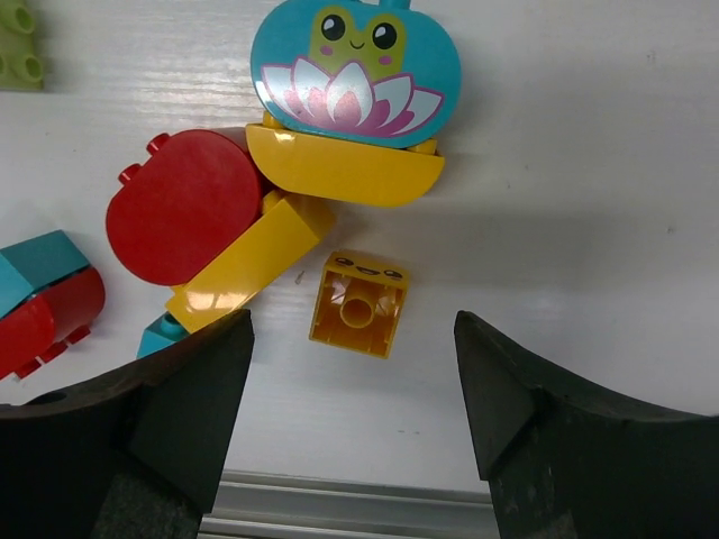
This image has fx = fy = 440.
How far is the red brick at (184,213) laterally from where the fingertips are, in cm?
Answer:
5.7 cm left
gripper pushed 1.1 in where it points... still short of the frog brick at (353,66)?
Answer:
yes
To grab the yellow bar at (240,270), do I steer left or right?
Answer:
left
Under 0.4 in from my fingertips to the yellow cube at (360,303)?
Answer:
no
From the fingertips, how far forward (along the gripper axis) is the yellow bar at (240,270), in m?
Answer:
0.016 m
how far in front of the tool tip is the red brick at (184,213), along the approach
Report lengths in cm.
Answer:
2.8 cm
